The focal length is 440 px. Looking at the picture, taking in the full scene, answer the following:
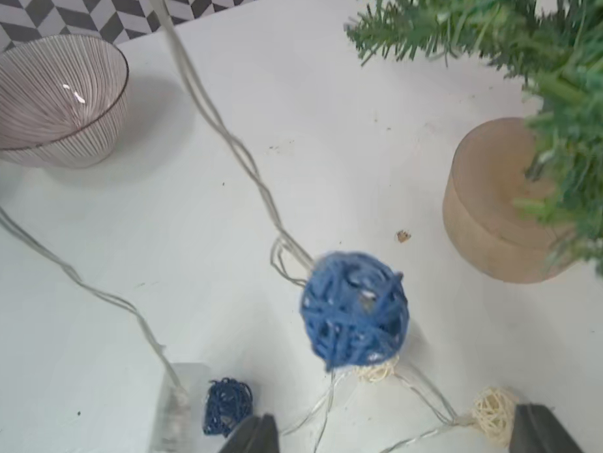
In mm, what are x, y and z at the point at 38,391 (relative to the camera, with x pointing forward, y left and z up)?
(299, 160, -93)

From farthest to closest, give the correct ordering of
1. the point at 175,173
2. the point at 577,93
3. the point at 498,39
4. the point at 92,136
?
1. the point at 175,173
2. the point at 92,136
3. the point at 498,39
4. the point at 577,93

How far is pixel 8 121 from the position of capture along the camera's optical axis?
34.5cm

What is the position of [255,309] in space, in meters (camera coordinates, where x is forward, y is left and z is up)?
(0.316, 0.030, -0.052)

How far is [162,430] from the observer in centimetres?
28.3

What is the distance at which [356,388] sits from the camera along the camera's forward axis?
28.7cm

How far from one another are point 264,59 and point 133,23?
15.7 centimetres

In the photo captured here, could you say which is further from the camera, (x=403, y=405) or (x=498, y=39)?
(x=403, y=405)

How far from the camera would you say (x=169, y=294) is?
0.324 m

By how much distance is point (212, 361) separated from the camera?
0.300m

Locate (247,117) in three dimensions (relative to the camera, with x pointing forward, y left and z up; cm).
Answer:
(40.2, 4.8, 9.5)

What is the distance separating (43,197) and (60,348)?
0.121m

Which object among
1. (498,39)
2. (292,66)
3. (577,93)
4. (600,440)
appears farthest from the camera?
(292,66)

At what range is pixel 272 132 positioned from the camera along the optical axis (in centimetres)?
39.4

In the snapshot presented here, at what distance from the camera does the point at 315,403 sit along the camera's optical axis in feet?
0.931

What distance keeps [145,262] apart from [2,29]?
28.0cm

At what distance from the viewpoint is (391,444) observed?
0.271 metres

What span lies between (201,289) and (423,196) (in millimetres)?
185

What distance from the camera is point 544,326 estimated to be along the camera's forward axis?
299 millimetres

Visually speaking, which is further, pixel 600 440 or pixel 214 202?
pixel 214 202

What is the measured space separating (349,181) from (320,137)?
0.053m

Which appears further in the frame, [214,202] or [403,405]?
[214,202]

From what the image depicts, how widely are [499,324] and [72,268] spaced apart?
30.6 centimetres
